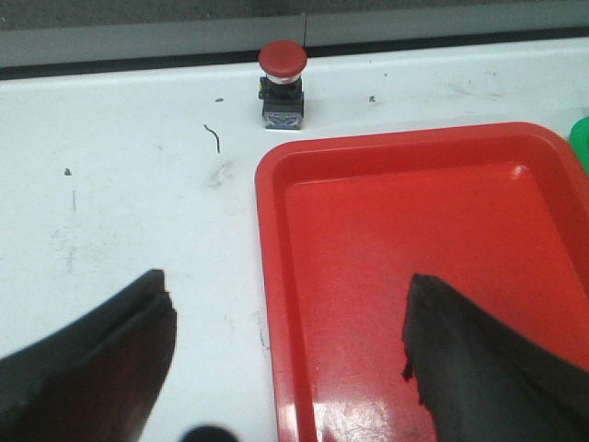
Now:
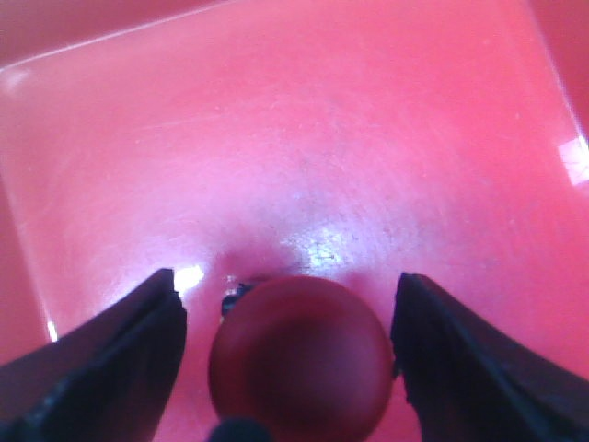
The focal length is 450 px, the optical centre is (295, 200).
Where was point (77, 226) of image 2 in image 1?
[319, 255]
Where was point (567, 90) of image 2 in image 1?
[566, 239]
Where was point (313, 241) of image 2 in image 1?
hidden
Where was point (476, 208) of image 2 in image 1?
[516, 287]
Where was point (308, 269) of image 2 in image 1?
hidden
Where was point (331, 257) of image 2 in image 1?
hidden
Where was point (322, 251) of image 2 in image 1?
hidden
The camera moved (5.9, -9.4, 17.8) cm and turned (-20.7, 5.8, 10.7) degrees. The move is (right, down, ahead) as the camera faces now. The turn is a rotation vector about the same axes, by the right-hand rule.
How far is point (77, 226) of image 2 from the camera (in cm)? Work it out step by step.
Match in image 1: (319, 255)
Lens distortion: small
With the camera's turn undone = (319, 255) rotated by (20.7, -5.8, -10.7) degrees = (268, 90)
Shift in x = 268 - 77 = 191 px
Pixels from centre = 268 - 295 = -27 px
Depth = (focal length * move right - pixels from centre * move ahead) / shift = (450 * 5.9 - (-27) * 17.8) / 191 = (2655 - (-480.6)) / 191 = 3135.6 / 191 = 16.4 cm
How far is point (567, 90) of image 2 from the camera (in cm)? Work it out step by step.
Match in image 1: (566, 239)
Lens distortion: small
With the camera's turn undone = (566, 239) rotated by (20.7, -5.8, -10.7) degrees = (507, 28)
Shift in y = 28 - 90 = -62 px
Pixels from centre = 28 - 200 = -172 px
Depth = (focal length * move down - pixels from centre * move ahead) / shift = (450 * (-9.4) - (-172) * 17.8) / (-62) = (-4230 - (-3061.6)) / (-62) = -1168.4 / (-62) = 18.8 cm
